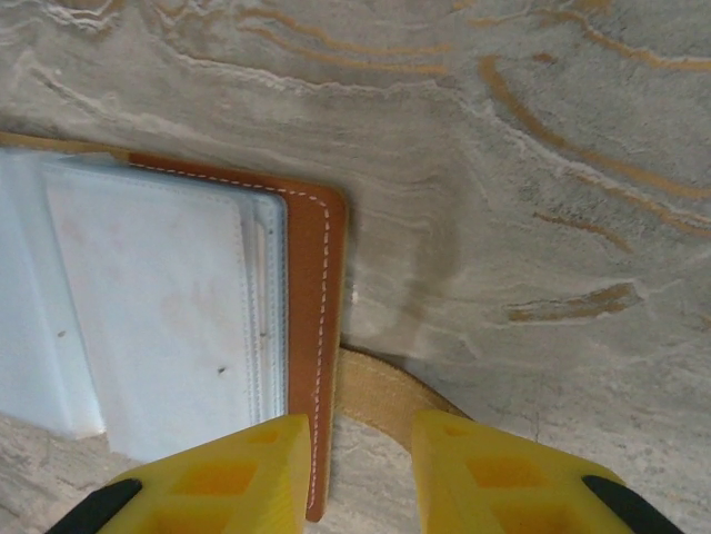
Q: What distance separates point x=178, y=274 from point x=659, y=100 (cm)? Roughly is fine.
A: 10 centimetres.
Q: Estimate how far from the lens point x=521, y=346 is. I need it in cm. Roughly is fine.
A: 9 centimetres.
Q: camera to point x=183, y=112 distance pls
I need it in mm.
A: 99 millimetres.
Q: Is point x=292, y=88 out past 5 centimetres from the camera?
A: Yes.
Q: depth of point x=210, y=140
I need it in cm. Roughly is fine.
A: 10 centimetres.
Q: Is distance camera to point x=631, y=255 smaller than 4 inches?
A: Yes.
